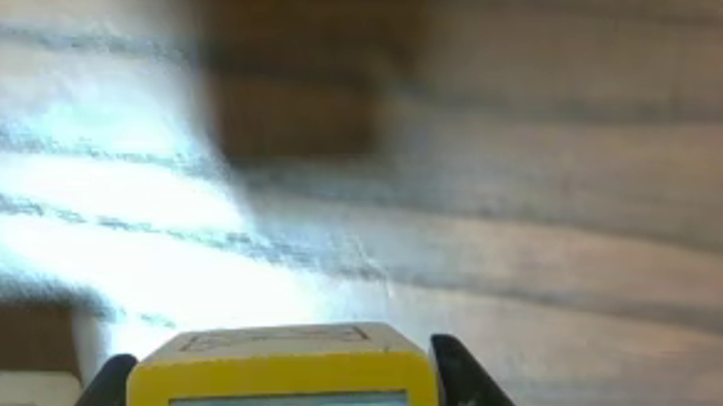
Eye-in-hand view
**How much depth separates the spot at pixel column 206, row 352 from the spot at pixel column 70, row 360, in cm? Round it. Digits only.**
5

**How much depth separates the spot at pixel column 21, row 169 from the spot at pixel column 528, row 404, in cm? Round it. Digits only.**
3

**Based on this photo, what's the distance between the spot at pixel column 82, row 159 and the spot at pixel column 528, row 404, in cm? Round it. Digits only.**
9

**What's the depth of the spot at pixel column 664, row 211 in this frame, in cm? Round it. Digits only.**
14

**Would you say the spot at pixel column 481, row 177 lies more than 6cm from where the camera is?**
Yes

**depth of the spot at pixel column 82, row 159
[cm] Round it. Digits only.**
12

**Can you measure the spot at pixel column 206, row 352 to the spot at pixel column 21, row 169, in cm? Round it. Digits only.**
6

